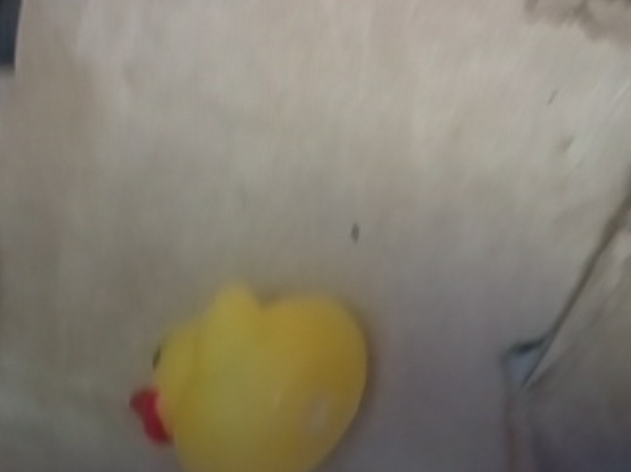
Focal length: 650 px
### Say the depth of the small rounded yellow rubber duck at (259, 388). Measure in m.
0.089 metres.

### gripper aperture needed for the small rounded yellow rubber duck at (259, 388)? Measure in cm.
3.3 centimetres.

